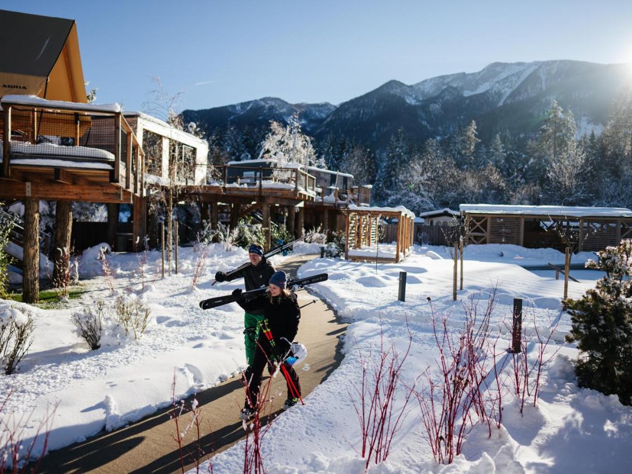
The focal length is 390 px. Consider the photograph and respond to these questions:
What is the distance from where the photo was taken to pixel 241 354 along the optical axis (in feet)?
18.4

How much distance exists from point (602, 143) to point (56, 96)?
178 feet

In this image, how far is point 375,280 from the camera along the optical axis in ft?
37.9

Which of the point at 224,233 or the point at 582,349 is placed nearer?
the point at 582,349

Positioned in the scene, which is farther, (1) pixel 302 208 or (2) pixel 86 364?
(1) pixel 302 208

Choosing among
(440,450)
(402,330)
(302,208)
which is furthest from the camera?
(302,208)

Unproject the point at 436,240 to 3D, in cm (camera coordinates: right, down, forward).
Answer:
(971, 26, 3131)

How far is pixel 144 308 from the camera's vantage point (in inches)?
252

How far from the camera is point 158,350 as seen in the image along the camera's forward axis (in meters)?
5.55

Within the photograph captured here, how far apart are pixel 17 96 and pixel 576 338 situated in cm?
945

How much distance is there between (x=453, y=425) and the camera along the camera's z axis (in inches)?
120

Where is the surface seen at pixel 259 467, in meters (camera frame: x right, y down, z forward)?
(-0.43, 1.74, 2.93)

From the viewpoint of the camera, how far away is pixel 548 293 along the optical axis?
10.2 meters

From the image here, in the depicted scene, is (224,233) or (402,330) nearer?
(402,330)

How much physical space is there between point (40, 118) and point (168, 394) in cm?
804

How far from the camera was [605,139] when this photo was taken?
4632 centimetres

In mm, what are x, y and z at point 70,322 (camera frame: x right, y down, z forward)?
(-3900, 1352, 6136)

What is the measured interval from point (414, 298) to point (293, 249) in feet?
42.6

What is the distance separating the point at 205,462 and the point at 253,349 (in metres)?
1.38

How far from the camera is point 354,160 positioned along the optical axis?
5658cm

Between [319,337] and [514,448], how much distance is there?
370cm

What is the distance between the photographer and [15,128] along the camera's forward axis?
9.78m

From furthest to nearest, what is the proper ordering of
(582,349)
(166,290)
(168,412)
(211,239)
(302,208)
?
(302,208), (211,239), (166,290), (582,349), (168,412)
